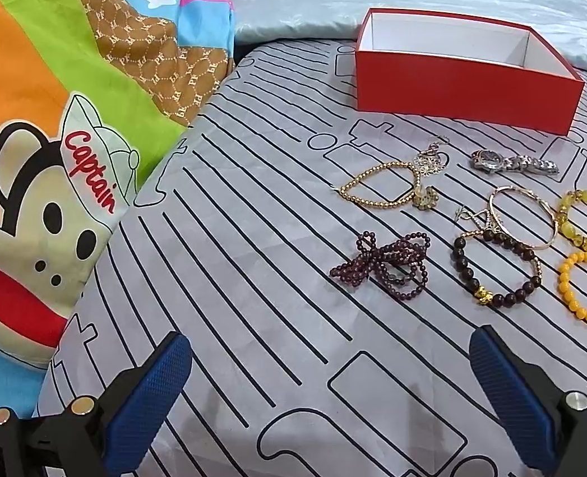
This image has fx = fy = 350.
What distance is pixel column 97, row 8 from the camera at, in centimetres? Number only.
30.0
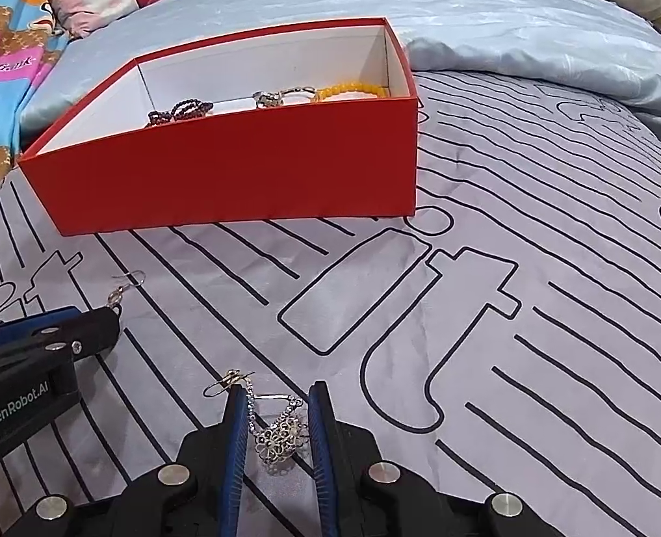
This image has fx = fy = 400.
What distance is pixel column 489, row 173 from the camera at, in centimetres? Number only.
22.5
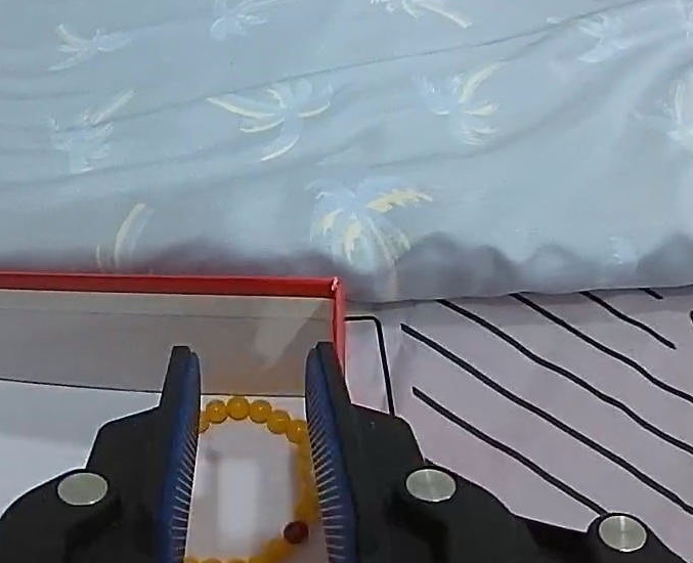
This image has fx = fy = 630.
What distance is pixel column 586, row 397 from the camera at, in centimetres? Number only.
21.1
